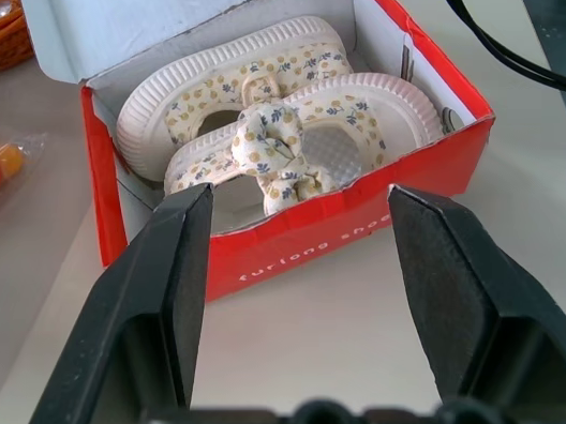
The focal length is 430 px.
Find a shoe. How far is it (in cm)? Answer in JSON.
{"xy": [198, 93], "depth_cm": 25.9}
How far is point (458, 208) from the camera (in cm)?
7.9
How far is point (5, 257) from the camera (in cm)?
28.5
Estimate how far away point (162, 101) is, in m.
0.25
